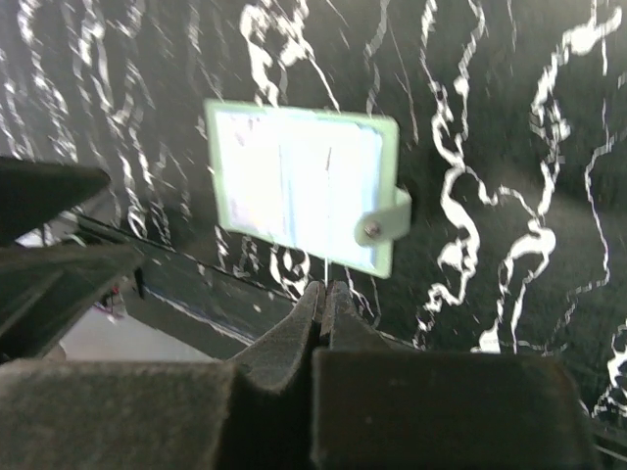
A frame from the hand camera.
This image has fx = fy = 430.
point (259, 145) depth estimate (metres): 0.311
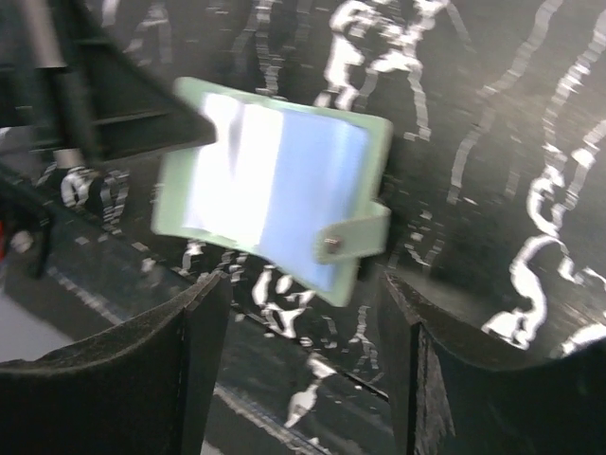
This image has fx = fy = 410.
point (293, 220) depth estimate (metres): 0.265
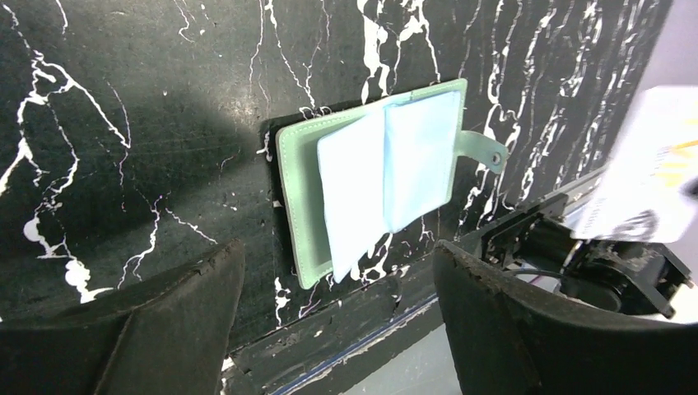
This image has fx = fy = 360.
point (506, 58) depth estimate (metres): 0.284
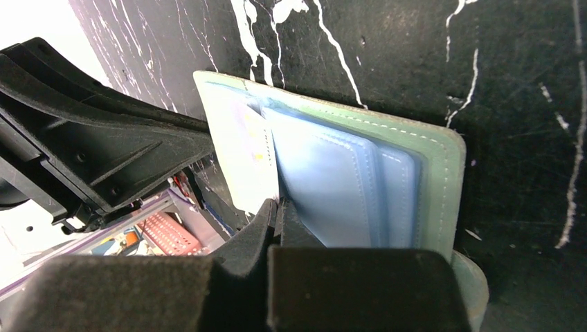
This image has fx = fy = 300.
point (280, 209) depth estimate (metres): 0.125
